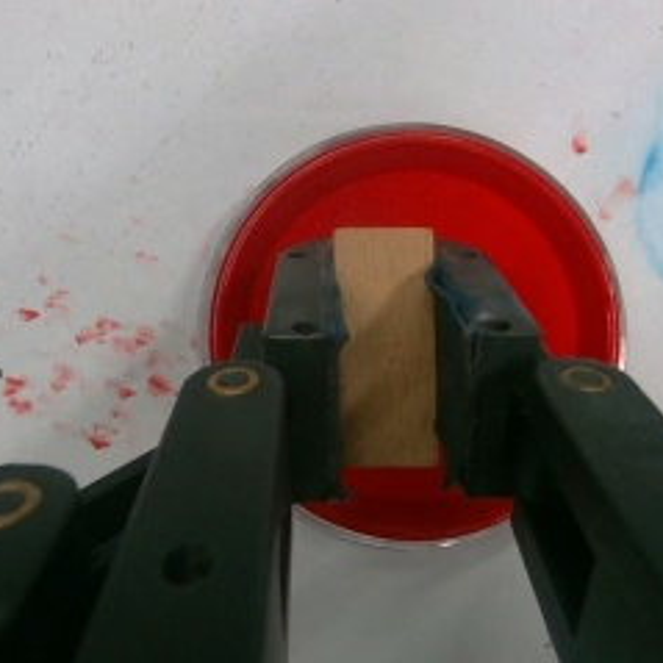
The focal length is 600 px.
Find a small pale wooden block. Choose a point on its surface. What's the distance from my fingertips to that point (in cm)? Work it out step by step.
Where the fingertips would meet: pixel (373, 304), depth ~ 10.8 cm
Small pale wooden block: pixel (381, 253), depth ~ 9.8 cm
Forward = object depth - fingertip depth = 9.8 - 10.8 = -1.0 cm
Right of the fingertips ~ 0.1 cm
Down from the fingertips ~ -0.8 cm
Distance = sqrt(forward**2 + right**2 + down**2) = sqrt((-1.0)**2 + 0.1**2 + (-0.8)**2) = 1.3 cm
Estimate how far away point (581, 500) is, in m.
0.065
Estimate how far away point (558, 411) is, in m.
0.072
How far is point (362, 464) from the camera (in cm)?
10.3
